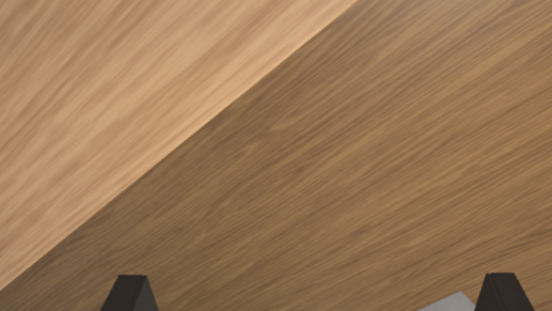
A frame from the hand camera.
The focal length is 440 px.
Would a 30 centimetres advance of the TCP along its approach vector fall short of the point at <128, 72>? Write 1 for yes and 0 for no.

0

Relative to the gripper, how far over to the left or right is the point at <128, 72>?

left 11 centimetres

